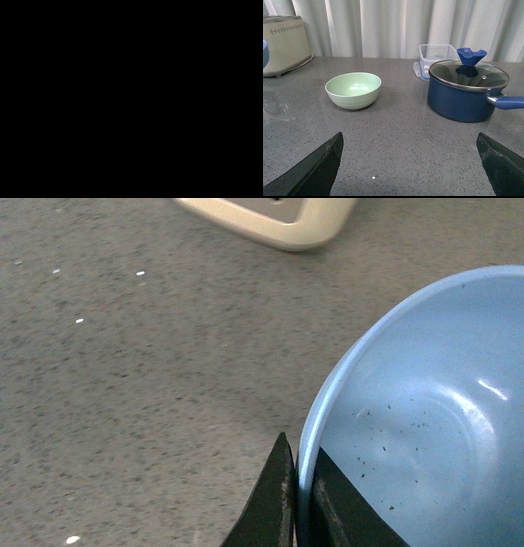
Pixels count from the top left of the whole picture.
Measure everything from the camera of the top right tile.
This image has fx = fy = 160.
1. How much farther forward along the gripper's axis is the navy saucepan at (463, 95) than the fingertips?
Still 20.3 cm.
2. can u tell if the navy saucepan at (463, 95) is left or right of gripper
For the navy saucepan at (463, 95), it's right.
